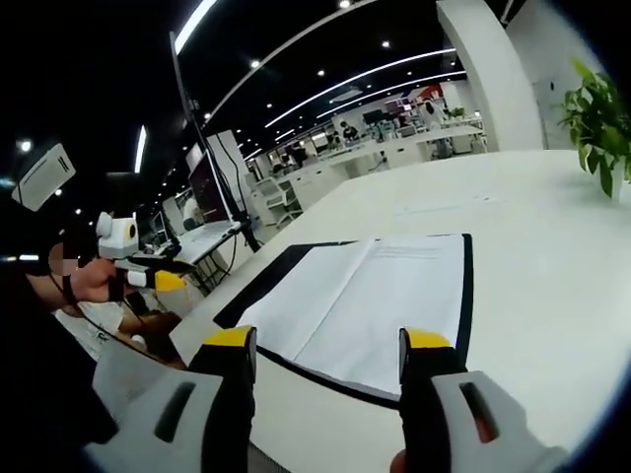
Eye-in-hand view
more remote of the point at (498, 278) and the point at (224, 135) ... the point at (224, 135)
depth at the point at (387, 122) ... 15 ft
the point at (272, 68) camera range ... 9 ft
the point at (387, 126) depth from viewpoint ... 16 ft
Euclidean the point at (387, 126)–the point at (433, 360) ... 19 ft
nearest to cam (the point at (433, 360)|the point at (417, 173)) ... the point at (433, 360)
